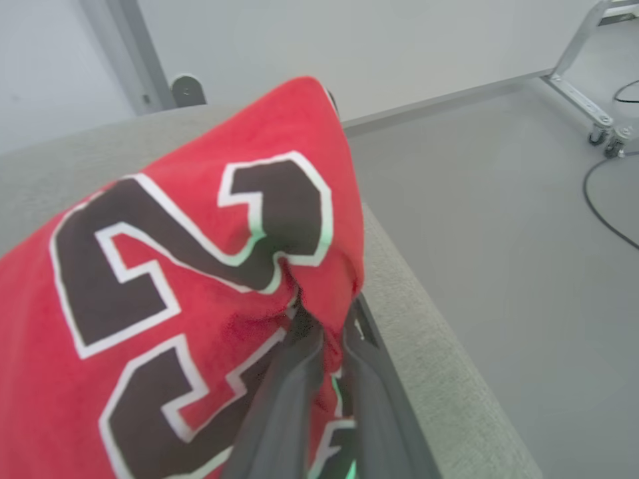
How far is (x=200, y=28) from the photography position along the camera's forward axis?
1.436 ft

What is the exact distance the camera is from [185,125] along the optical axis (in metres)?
0.30

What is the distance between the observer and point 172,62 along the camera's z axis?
455mm

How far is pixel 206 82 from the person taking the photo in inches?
19.60

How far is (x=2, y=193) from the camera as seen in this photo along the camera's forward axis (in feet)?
0.79

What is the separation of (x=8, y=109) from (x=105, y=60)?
0.12 m

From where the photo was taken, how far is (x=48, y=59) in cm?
34.0

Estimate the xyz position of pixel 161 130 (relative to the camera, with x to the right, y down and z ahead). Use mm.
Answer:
(-140, -97, 294)

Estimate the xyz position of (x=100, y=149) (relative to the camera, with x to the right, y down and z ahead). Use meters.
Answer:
(-0.182, -0.075, 0.276)

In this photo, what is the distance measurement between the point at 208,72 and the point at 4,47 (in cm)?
23.3

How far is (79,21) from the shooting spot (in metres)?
0.33

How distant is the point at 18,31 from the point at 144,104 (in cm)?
14.5

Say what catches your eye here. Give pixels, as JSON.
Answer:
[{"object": "garment", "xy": [169, 300]}, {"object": "grey floor", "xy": [502, 233]}]

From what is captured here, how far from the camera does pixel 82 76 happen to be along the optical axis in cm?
36.6
